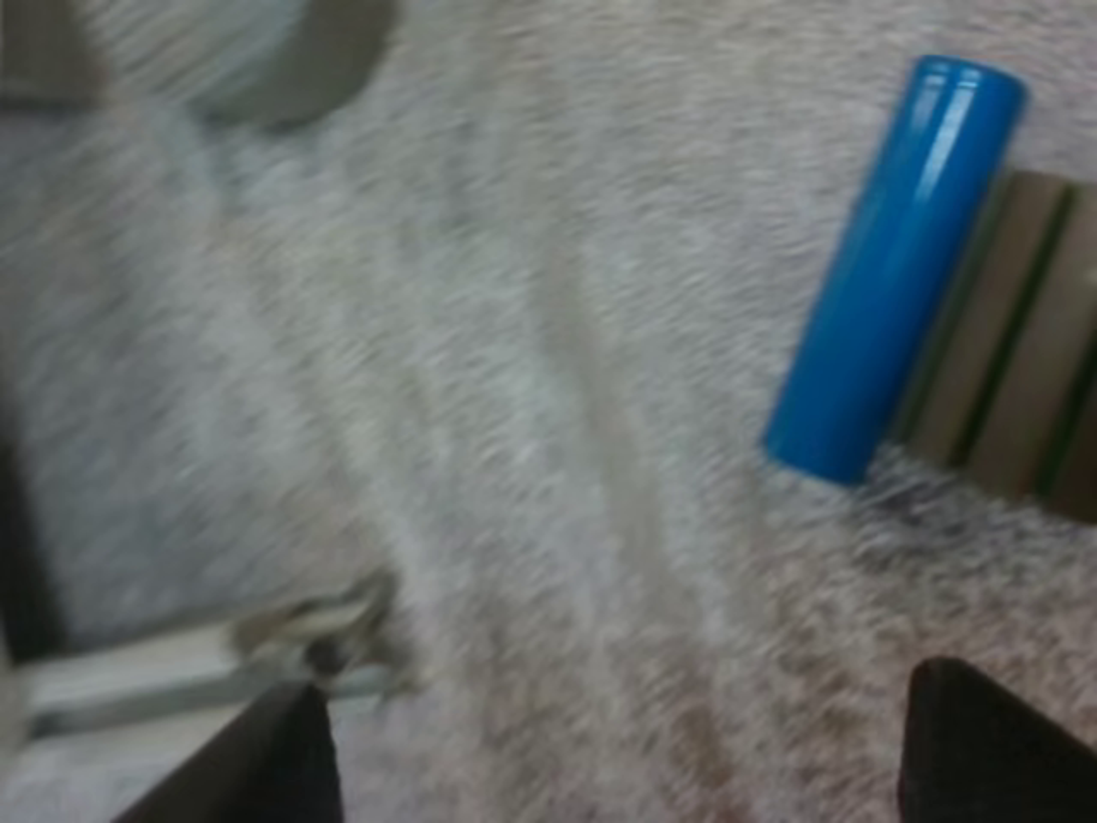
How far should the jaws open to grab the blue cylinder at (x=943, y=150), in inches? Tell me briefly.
The blue cylinder at (x=943, y=150) has a width of 0.7in.
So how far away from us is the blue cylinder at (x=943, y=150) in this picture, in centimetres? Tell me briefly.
From where the picture was taken, the blue cylinder at (x=943, y=150) is about 15.5cm away.
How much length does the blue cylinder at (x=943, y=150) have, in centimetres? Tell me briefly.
The longest side of the blue cylinder at (x=943, y=150) is approximately 6.6cm.
